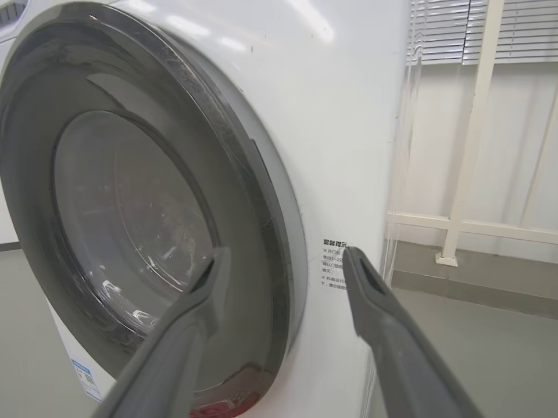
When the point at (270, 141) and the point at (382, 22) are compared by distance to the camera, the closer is the point at (382, 22).
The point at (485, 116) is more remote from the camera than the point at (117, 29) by 0.785 metres.
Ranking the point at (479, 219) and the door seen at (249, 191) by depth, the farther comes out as the point at (479, 219).
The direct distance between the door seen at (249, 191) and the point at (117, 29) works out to 0.171 metres.
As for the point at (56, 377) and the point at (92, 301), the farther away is the point at (56, 377).
